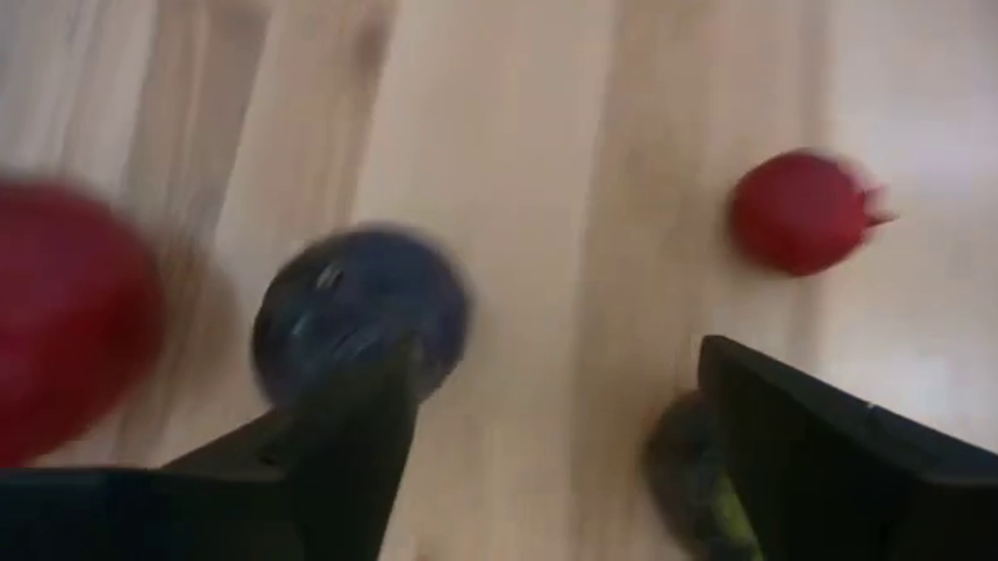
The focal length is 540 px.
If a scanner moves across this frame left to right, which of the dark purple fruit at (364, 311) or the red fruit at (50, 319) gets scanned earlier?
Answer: the red fruit
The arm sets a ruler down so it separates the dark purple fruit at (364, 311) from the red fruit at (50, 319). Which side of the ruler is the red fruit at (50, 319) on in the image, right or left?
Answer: left
